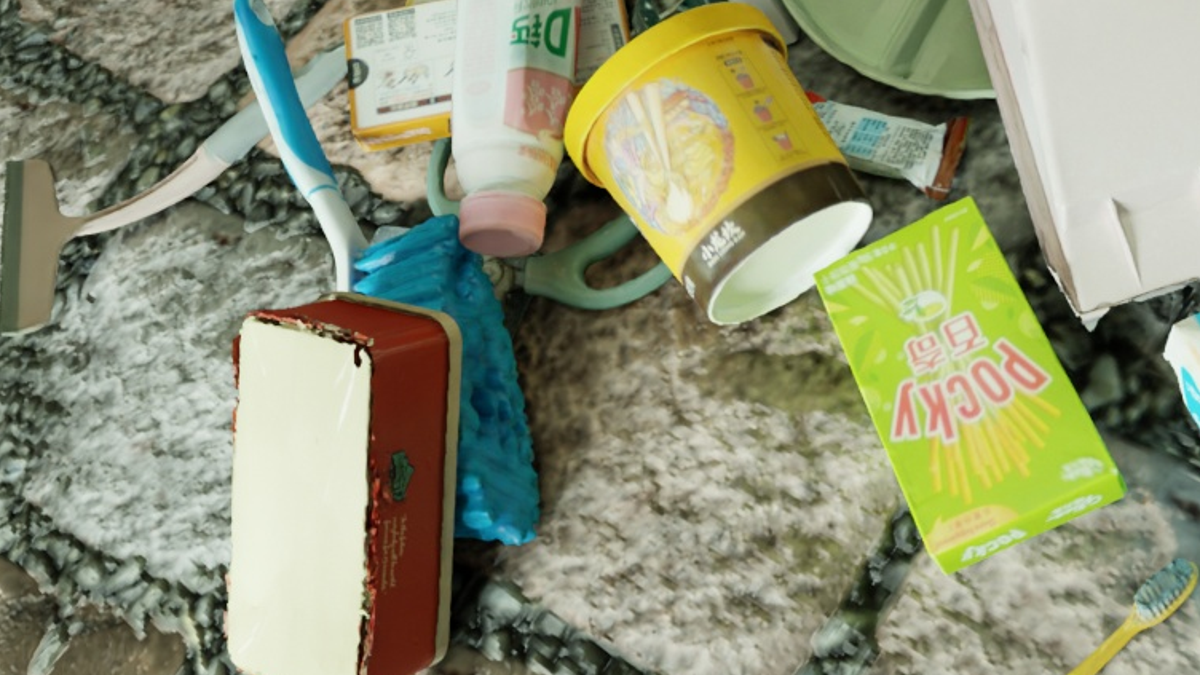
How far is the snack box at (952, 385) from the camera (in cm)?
64.9
